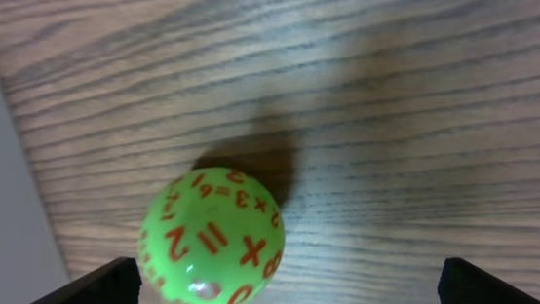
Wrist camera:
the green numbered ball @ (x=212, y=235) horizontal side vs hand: Left.
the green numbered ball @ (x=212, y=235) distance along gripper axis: 2.5 cm.
